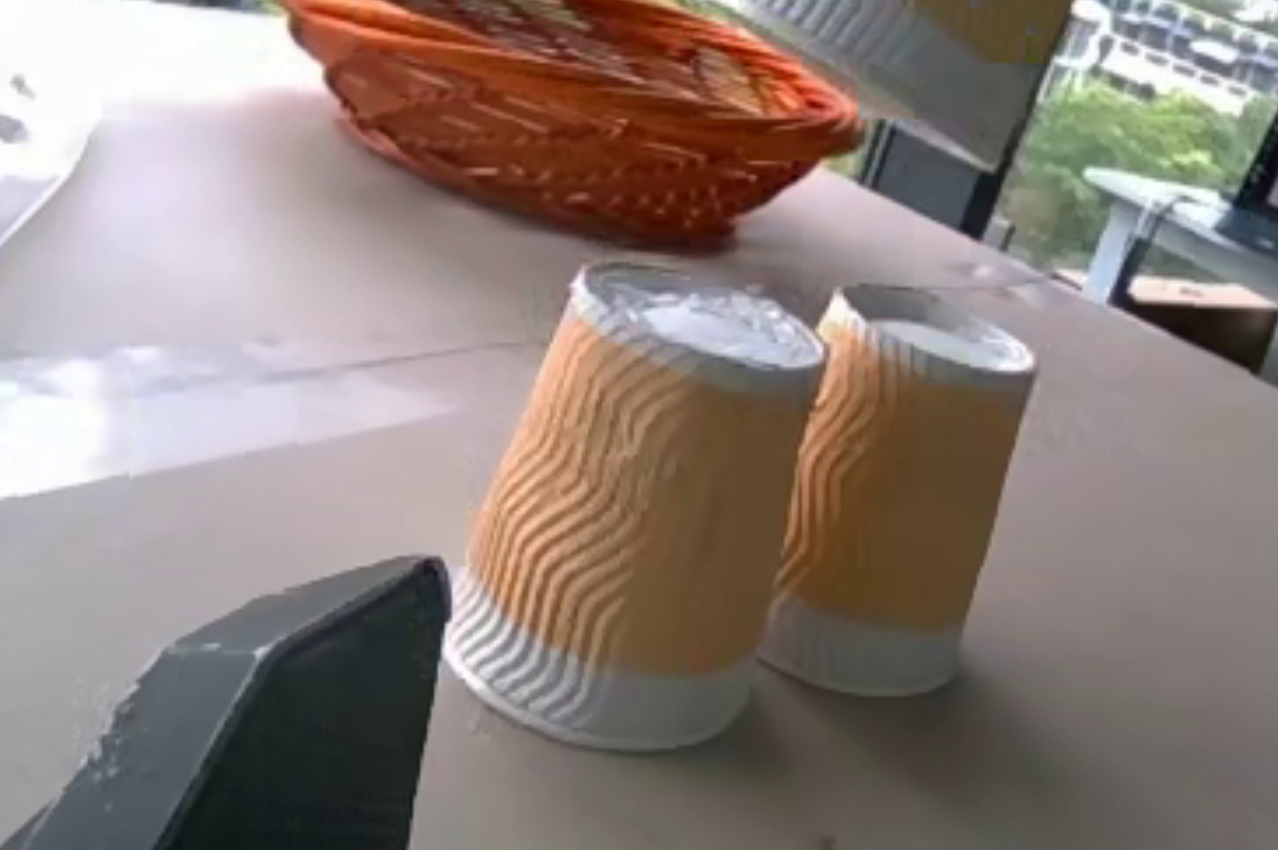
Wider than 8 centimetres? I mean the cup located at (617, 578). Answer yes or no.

No.

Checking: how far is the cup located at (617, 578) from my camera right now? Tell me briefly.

Its depth is about 27.3 centimetres.

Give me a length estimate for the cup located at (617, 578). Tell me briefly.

That's around 10.3 centimetres.

